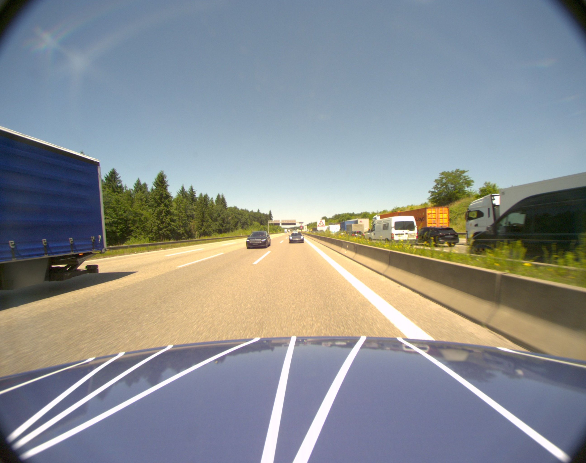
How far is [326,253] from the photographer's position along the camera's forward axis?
13826mm

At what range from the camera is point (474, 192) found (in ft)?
145

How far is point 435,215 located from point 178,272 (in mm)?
24250

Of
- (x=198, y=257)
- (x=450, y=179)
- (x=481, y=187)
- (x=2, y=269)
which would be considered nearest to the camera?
(x=2, y=269)

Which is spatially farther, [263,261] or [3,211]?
[263,261]

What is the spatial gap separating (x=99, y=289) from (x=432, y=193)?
183 ft

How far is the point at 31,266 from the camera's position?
4910 millimetres

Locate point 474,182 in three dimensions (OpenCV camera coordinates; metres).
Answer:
(37.52, -10.69, 42.85)

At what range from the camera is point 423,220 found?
22.9m

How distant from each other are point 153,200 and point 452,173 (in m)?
88.7

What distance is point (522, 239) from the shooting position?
6.12 m

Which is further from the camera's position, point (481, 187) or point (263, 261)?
point (481, 187)

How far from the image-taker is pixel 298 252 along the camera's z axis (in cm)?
1539

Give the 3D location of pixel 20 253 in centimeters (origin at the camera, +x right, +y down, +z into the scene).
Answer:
(-626, 46, 470)

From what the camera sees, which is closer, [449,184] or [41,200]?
[41,200]

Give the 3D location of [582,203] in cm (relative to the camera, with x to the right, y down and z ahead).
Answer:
(684, -72, 489)

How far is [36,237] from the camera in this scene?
197 inches

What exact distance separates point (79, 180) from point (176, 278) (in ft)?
13.6

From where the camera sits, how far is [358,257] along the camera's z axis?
376 inches

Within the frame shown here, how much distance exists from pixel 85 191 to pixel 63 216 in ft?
3.26

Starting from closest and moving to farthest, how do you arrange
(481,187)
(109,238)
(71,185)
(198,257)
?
(71,185) < (109,238) < (198,257) < (481,187)

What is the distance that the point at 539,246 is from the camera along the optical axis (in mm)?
5702

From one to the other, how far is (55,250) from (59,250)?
6.2 inches
